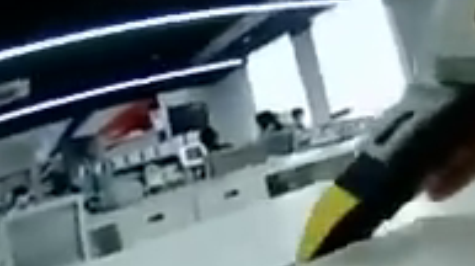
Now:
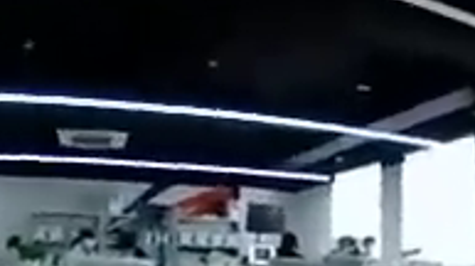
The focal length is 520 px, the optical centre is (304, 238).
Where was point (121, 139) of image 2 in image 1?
[25, 86]
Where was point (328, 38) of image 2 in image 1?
out of view
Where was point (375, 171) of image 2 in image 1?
[285, 42]
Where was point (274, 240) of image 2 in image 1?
[199, 136]
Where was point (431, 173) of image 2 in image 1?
[342, 30]
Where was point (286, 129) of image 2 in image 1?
[184, 25]
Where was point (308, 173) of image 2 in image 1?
[220, 62]
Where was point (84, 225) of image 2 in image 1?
[16, 182]
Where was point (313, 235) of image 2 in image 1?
[240, 120]
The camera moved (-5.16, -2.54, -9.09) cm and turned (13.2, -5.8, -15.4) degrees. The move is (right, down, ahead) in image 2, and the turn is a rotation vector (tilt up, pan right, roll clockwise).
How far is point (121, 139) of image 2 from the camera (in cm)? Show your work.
Same point in image 1: (25, 86)
Lens distortion: too large to triangulate
Depth by eye: about 531.7 cm
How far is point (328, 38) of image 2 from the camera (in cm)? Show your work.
Same point in image 1: out of view, so can't triangulate
Depth by eye: about 387.3 cm
